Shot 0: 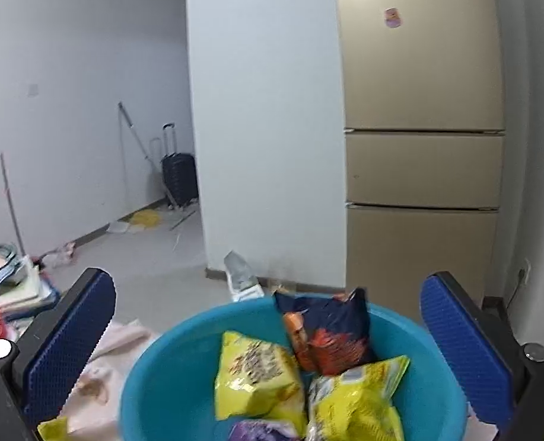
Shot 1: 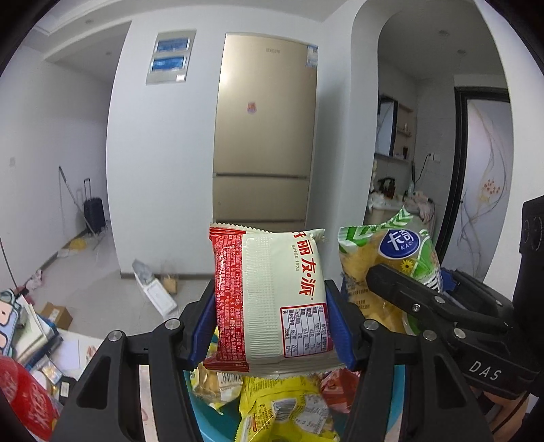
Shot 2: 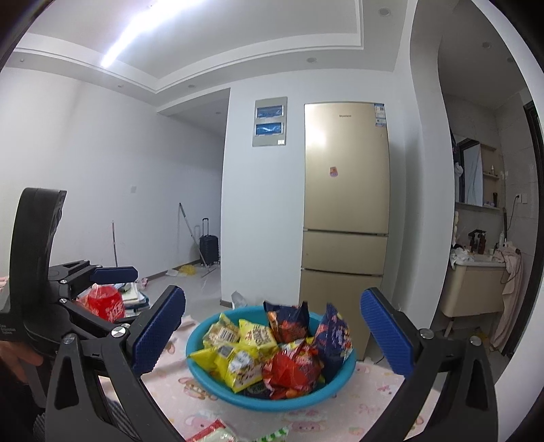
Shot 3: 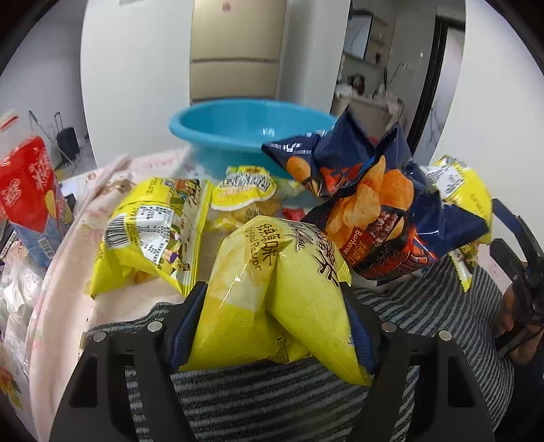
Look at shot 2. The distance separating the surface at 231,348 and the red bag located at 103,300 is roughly 12.4 inches.
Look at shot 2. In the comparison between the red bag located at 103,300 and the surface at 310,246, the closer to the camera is the red bag located at 103,300.
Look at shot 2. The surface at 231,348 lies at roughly 12.2 inches from the camera.
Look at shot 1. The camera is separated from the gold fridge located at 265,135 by 38.6 inches.
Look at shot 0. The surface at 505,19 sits 45.8 inches from the camera.
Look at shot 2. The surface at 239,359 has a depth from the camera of 11.6 inches.
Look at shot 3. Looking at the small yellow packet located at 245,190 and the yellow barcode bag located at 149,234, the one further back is the small yellow packet.
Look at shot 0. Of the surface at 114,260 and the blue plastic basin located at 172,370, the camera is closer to the blue plastic basin located at 172,370.
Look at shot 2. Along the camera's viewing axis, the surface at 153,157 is 95.5 inches out.
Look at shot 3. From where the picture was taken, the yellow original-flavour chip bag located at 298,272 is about 3.3 inches away.
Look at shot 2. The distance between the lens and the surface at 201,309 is 77.7 inches.
